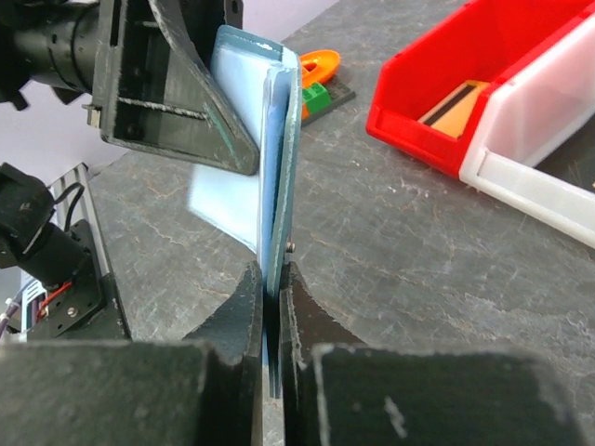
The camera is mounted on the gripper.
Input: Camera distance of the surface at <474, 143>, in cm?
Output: ~31 cm
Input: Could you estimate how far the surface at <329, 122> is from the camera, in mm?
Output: ~500 mm
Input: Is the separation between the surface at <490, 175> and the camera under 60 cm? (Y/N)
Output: Y
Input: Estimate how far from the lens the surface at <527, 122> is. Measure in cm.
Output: ~32 cm
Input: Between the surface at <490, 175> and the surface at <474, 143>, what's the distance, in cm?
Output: ~3 cm
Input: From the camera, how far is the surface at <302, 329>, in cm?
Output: ~8 cm
